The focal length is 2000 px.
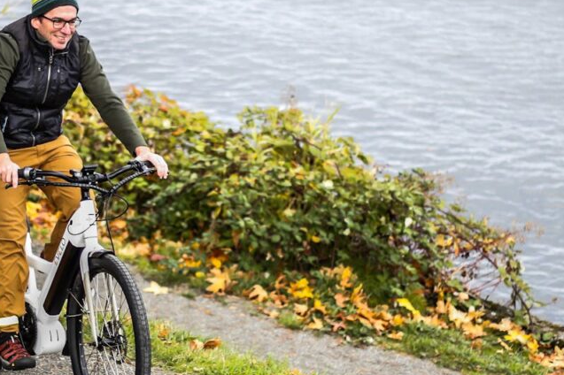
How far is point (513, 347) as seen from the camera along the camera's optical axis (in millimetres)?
18448

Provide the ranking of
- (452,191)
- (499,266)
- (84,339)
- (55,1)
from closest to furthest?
(55,1) < (84,339) < (499,266) < (452,191)

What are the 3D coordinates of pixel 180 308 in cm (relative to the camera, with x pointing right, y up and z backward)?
(-89, -106, -1749)

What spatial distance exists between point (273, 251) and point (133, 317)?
9.81 meters

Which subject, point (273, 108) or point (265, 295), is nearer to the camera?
point (265, 295)

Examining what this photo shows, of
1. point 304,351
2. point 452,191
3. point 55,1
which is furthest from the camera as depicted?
point 452,191

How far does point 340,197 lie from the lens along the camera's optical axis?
20143mm

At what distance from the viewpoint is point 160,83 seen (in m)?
40.5

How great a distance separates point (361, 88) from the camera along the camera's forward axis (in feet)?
139

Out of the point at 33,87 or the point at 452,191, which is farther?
the point at 452,191

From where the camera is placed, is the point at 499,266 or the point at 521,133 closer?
the point at 499,266

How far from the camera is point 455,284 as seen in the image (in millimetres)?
19992

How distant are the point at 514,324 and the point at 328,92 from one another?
72.9ft

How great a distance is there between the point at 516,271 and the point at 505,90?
73.4ft

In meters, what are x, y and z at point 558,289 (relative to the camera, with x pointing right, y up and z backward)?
(3.67, -1.36, -26.73)

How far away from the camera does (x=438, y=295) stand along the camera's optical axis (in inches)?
788

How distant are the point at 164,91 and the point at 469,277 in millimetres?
19053

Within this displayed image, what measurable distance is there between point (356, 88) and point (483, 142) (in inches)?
239

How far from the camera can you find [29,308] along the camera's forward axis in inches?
459

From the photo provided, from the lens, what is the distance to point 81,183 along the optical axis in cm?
1030

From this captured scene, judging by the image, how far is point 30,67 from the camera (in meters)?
10.6

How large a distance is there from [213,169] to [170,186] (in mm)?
482

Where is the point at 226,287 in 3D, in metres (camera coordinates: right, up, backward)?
(-0.52, -0.94, -18.67)
